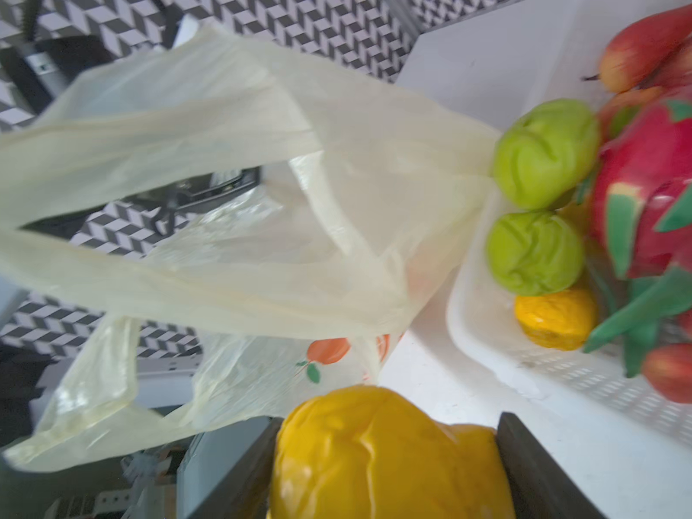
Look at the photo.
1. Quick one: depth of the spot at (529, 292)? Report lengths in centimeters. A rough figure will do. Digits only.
21
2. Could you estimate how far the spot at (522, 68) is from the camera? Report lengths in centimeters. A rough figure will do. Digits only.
42
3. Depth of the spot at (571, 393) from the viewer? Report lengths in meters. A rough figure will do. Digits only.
0.16
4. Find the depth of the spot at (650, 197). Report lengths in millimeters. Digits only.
149
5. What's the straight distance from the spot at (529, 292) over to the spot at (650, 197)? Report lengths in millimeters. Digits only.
91
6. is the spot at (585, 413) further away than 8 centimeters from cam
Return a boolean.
true
